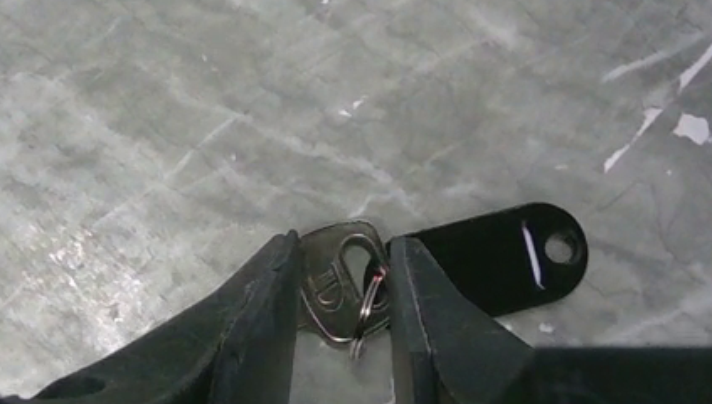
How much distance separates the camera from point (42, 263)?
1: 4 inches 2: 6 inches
2
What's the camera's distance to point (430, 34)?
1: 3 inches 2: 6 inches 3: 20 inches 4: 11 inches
2
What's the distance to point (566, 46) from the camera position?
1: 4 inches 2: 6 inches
2
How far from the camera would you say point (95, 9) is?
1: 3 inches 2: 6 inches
2
